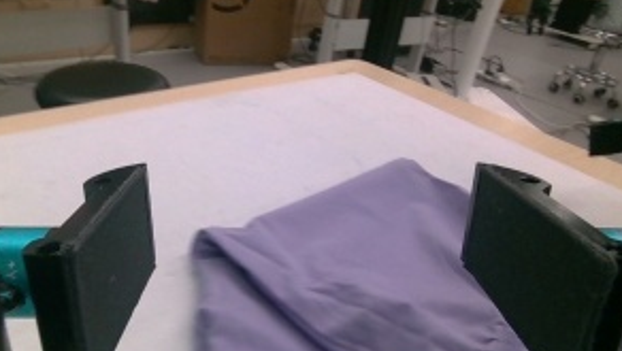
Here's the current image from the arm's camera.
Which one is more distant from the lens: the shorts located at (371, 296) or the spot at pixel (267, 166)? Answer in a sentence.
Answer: The spot at pixel (267, 166) is more distant.
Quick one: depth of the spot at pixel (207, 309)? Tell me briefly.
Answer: Roughly 21.8 centimeters.
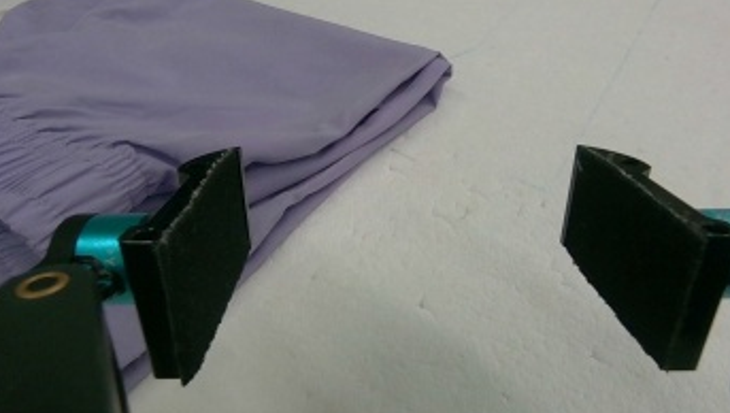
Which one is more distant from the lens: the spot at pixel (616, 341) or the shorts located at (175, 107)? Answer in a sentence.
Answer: The shorts located at (175, 107) are more distant.
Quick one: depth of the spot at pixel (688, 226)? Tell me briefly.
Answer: Roughly 7.1 centimeters.
